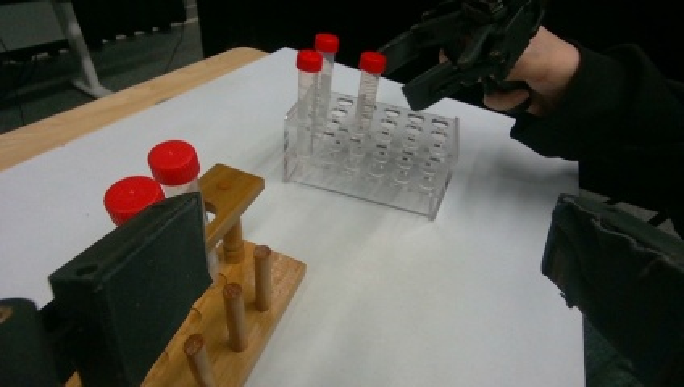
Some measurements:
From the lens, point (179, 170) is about 16 centimeters away.
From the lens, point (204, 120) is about 42 centimeters away.
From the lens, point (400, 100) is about 53 centimeters away.
